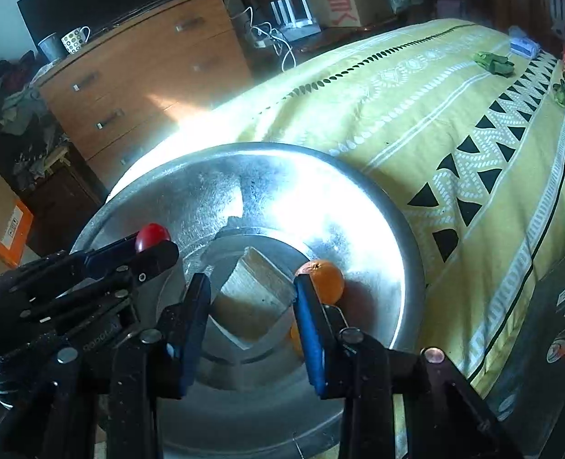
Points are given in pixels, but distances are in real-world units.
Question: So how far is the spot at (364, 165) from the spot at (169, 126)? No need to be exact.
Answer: They're about 90 cm apart.

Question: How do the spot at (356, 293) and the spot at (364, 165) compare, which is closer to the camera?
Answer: The spot at (356, 293) is closest.

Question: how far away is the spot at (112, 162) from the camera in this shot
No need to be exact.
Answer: That's 92 cm.

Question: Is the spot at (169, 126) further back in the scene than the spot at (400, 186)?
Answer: Yes.

